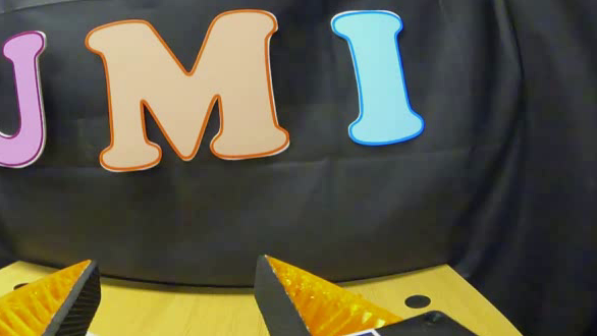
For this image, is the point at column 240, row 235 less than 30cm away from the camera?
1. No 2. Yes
1. No
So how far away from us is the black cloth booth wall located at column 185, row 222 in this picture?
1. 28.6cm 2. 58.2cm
2. 58.2cm
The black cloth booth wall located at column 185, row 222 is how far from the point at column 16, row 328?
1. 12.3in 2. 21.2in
2. 21.2in
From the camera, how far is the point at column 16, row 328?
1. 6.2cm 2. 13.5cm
1. 6.2cm
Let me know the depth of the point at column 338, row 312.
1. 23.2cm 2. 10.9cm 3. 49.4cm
2. 10.9cm
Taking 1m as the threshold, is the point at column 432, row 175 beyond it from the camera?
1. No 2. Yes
1. No
